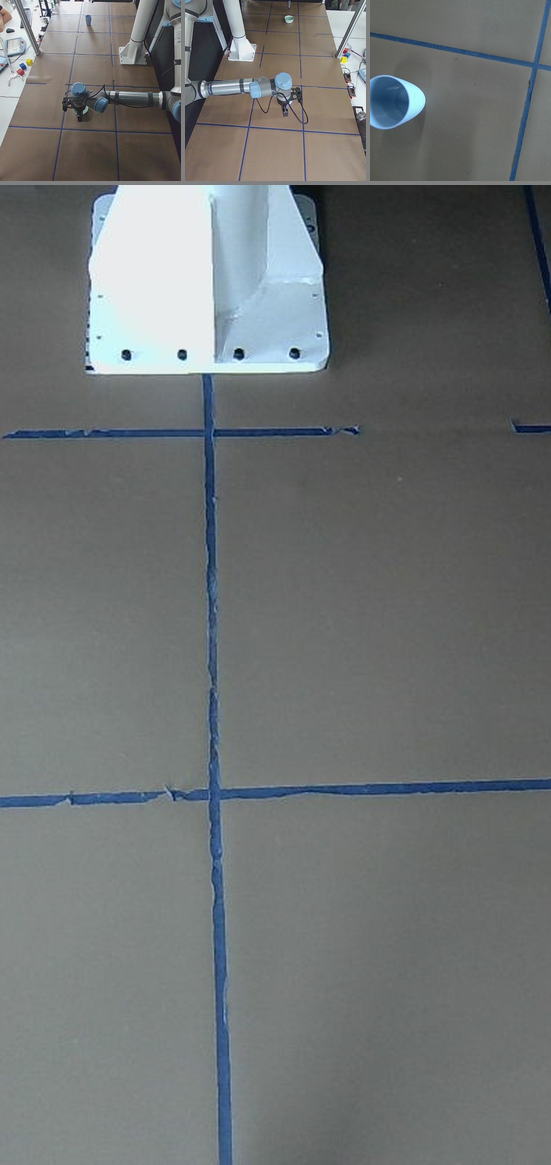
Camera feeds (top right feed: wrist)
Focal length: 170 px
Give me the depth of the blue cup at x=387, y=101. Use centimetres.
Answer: 33.3 centimetres
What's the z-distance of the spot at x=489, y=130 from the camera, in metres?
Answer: 0.343 metres
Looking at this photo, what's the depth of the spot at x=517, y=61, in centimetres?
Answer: 34.1 centimetres
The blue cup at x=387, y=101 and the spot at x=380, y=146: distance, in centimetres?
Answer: 10.7 centimetres
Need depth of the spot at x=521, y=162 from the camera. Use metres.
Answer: 0.333 metres
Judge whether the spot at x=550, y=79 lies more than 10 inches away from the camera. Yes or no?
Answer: yes
